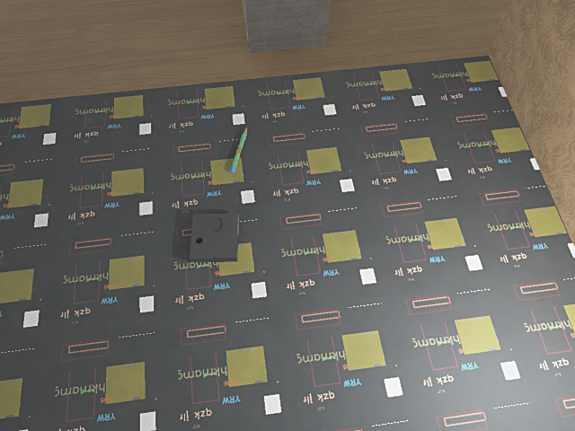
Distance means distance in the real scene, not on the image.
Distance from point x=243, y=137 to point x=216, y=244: 26.0 centimeters
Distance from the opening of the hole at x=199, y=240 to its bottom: 1.4 centimeters
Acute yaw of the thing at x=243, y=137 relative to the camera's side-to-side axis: 77 degrees
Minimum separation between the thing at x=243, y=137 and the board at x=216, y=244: 10.3 centimeters
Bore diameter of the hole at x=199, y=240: 1.4 centimeters
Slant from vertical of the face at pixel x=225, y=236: 90 degrees
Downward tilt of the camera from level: 60 degrees
